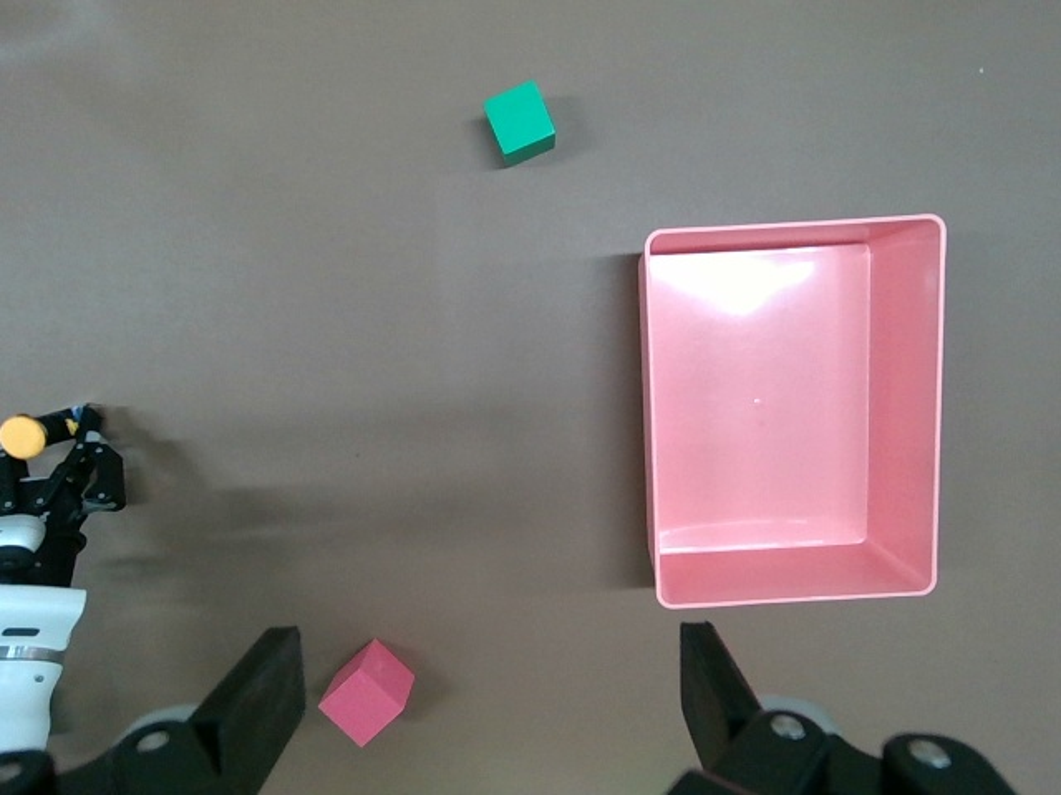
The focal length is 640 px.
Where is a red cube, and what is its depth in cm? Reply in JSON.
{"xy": [367, 694], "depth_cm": 61.0}
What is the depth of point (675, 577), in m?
0.604
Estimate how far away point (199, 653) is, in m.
0.676
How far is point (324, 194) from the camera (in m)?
0.611
